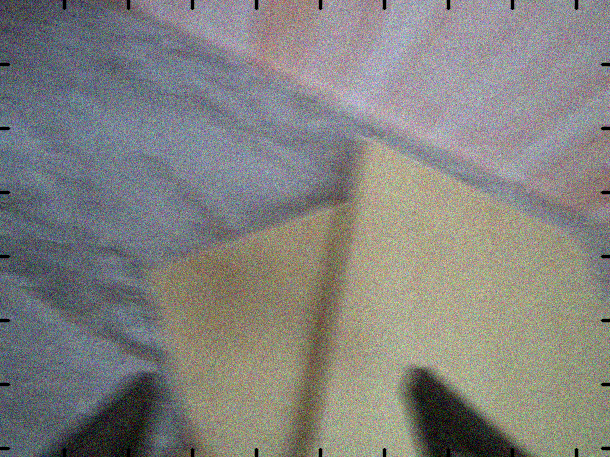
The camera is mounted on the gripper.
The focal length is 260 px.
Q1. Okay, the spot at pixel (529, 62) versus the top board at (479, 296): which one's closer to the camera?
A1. Should be the top board at (479, 296).

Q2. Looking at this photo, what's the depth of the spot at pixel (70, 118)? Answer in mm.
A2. Approximately 236 millimeters.

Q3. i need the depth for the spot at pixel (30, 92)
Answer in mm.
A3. Somewhere near 233 millimeters.

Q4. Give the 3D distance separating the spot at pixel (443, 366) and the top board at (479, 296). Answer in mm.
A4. 75 millimeters

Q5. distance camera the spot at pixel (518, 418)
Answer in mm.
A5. I'd estimate 200 millimeters.

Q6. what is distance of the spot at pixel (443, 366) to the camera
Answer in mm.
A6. Close to 198 millimeters.

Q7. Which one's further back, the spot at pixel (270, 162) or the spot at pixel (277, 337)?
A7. That would be the spot at pixel (270, 162).

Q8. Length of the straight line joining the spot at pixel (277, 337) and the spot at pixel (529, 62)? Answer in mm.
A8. Roughly 407 millimeters.

